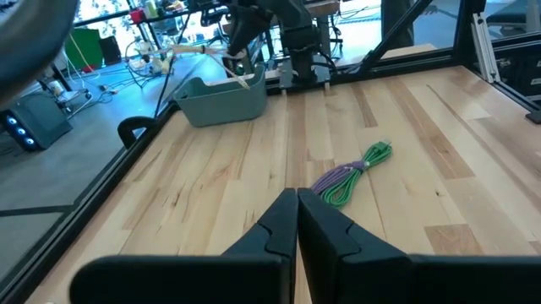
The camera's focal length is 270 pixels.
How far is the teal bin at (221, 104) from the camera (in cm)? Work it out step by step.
Physical size ≈ 20.2 cm
Edges: (180, 107), (266, 89)
Apparent size = √((266 − 180)² + (107 − 89)²) = 88 px
Distance = focal length × physical size / apparent size = 270 × 20.2 / 88 = 62.0 cm
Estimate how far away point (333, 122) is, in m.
0.553
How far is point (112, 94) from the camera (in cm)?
431.6
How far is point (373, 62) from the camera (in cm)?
65.8
